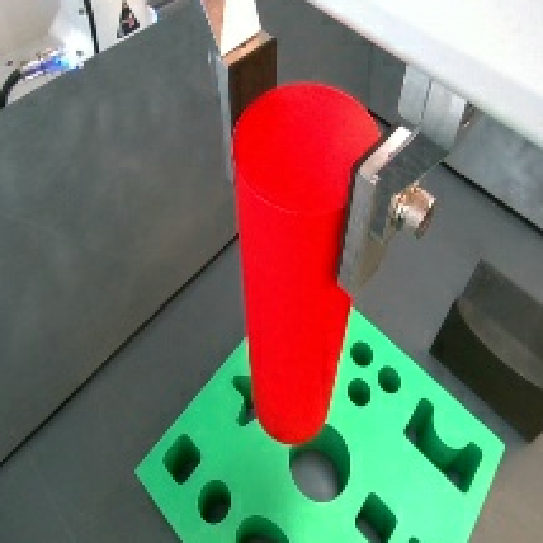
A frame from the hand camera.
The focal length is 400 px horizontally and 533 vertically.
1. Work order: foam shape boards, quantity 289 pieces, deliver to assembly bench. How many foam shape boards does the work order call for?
289 pieces
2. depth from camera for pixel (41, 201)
Roughly 38.7 cm from the viewpoint.
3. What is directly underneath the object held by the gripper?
A green board with holes of various shapes is underneath it.
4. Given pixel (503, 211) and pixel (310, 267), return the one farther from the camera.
The farther one is pixel (503, 211).
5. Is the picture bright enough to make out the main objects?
Yes, the scene is lit well enough to see the main objects clearly.
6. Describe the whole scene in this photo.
A gripper with metal fingers holds a red cylinder above a green board cut with variously shaped holes. The board rests on a dark grey surface beside a dark block with a curved side. A grey panel stands on the left, with some white equipment and cables behind it.
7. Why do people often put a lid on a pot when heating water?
A lid traps heat and steam, so the water boils sooner.
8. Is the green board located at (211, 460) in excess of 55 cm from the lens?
no
